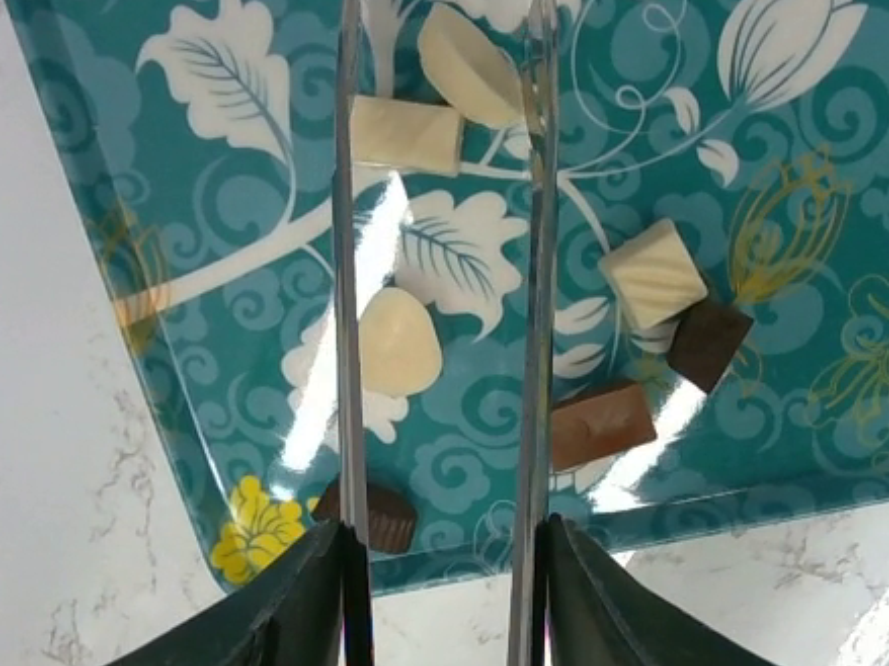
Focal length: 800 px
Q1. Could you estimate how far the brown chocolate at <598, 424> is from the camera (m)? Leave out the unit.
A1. 0.262

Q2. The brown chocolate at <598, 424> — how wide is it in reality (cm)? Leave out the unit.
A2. 2.2

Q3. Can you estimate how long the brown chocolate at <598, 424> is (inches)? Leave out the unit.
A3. 1.3

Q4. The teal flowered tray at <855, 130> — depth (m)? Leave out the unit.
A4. 0.242

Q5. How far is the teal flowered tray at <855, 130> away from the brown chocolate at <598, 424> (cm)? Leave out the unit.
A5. 12.0

